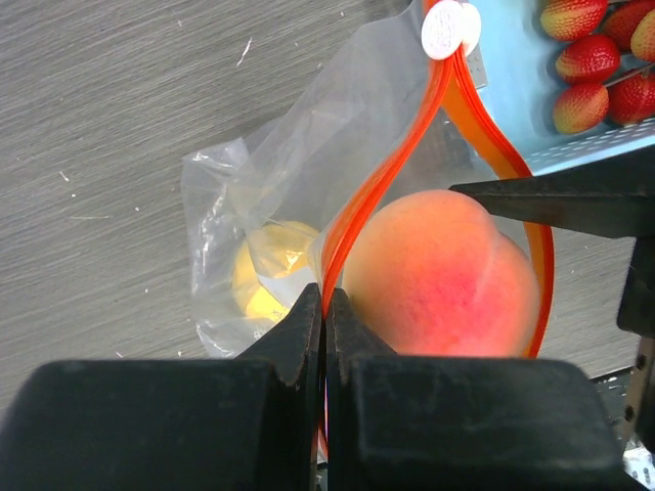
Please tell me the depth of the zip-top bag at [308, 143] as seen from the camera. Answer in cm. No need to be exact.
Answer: 34 centimeters from the camera.
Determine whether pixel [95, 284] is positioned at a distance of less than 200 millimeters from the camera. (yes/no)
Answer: No.
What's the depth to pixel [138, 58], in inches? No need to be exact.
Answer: I'd estimate 13 inches.
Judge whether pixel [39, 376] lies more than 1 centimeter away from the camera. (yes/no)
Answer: Yes.
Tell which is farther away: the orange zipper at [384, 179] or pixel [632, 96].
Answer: Pixel [632, 96], by depth.
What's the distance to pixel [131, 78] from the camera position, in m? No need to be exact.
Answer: That's 0.32 meters.
